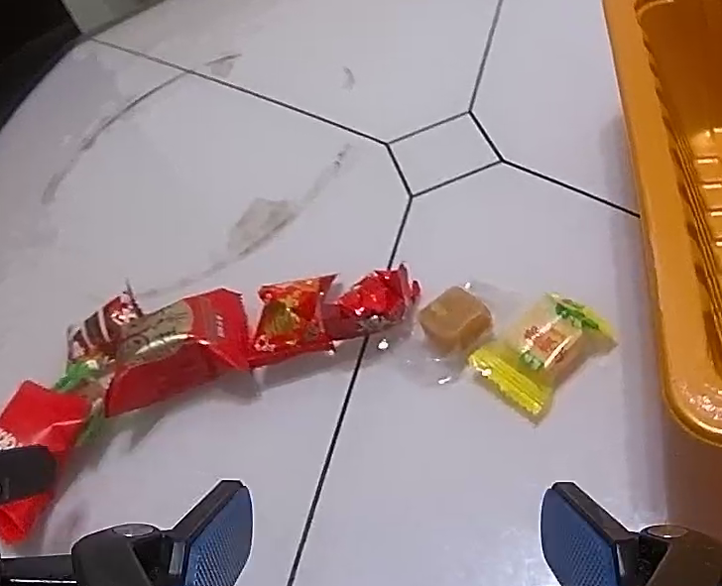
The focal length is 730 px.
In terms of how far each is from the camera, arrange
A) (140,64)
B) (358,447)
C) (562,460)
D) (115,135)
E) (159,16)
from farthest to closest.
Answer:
(159,16)
(140,64)
(115,135)
(358,447)
(562,460)

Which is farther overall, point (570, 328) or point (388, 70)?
point (388, 70)

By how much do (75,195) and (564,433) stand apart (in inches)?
13.27

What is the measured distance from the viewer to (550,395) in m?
0.25

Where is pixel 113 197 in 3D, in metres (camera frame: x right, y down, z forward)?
(-0.147, -0.057, 0.422)

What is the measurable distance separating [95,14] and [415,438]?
1.42m

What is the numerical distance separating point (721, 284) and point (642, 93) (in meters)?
0.08

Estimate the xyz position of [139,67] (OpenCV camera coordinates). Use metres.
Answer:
(-0.170, -0.172, 0.530)

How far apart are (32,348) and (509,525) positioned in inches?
10.27

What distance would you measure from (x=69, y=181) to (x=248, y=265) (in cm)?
18.7

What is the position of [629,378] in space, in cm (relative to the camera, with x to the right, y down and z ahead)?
(9.2, 2.9, 24.3)

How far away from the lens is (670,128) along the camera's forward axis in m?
0.23

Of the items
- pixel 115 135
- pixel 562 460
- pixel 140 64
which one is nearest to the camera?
pixel 562 460

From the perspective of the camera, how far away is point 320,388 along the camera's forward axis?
283 millimetres

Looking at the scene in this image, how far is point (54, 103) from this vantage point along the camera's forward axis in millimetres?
550

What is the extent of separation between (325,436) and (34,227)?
273 millimetres

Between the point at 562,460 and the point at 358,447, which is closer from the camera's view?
the point at 562,460

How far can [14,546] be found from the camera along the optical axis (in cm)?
27.9

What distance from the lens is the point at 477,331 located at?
266mm

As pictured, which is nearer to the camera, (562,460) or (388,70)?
(562,460)

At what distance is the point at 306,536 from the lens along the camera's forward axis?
245 millimetres

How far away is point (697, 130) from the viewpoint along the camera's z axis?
29.7 centimetres

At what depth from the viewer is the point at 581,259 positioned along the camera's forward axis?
28.1cm
